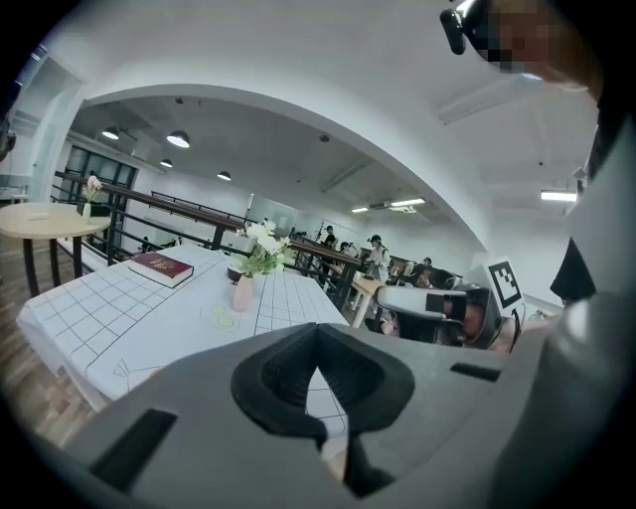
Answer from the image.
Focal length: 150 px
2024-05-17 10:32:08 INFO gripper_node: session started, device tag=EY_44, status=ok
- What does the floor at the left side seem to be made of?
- Wood or wood-look planks
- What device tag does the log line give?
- The device tag in the log line is EY_44.
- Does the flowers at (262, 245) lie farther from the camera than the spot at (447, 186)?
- no
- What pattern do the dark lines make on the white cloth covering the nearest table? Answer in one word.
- Grid
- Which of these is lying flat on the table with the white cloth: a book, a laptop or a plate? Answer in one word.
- Book
